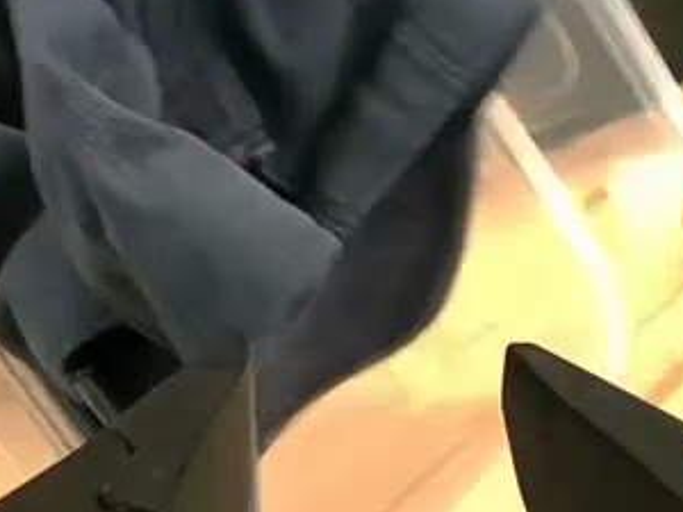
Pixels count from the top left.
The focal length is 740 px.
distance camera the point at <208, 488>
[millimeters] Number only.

76

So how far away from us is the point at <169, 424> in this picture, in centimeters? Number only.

7.6

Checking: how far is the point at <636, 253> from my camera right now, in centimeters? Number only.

53.3

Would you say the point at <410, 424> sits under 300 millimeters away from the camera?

No

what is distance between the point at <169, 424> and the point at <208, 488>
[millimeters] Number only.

8

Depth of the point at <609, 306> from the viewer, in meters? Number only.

0.507

